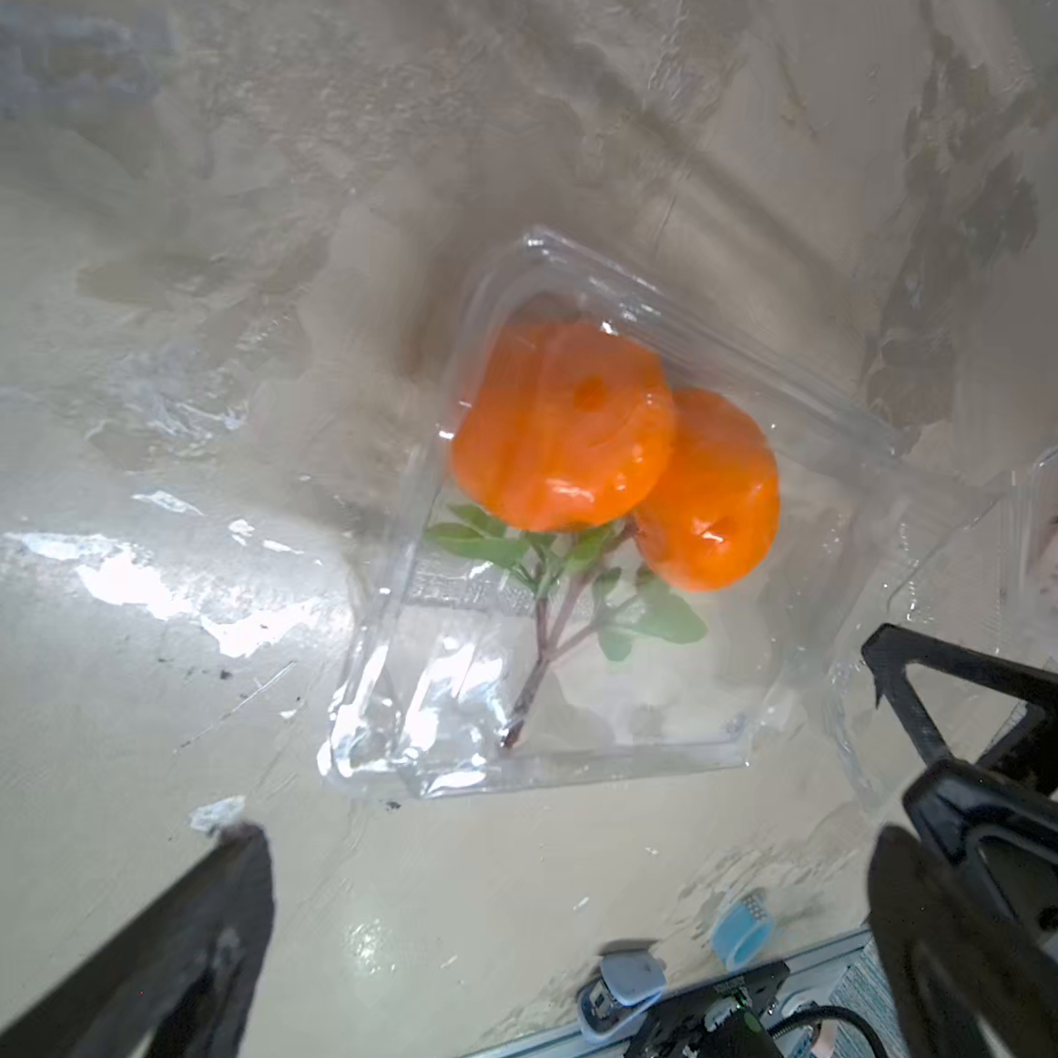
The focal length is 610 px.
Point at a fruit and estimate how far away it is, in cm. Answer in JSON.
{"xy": [560, 426], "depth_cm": 16.2}
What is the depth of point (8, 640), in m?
0.15
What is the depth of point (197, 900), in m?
0.07
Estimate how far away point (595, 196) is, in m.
0.18
